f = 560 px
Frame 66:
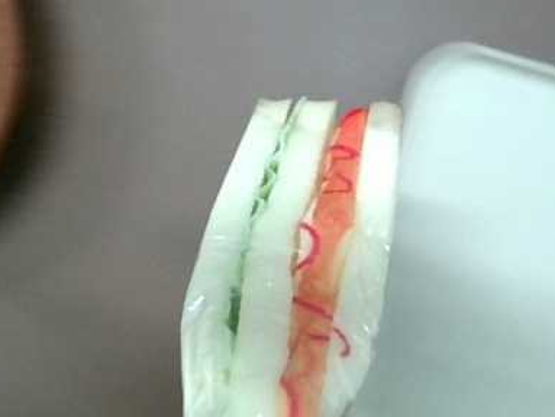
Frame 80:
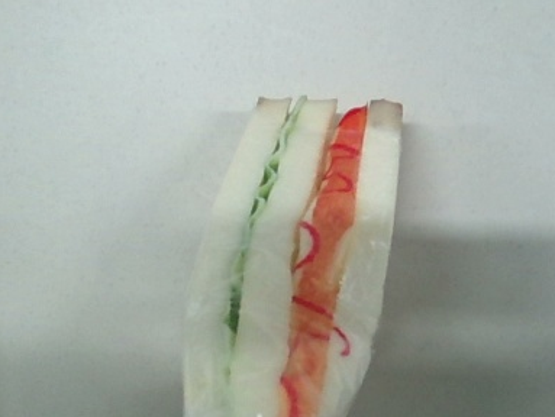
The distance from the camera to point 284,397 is 11.5 centimetres.
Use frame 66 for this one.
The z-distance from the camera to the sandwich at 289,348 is 12.3 centimetres.
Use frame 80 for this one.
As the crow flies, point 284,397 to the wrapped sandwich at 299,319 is 1.9 centimetres.
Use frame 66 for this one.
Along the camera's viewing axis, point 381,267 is 13.8 centimetres out.
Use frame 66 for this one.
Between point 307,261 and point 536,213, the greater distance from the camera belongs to point 536,213.
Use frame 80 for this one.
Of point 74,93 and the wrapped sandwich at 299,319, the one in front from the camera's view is the wrapped sandwich at 299,319.
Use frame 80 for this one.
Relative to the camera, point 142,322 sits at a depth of 22.6 centimetres.
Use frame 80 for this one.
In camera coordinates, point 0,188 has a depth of 22.6 centimetres.
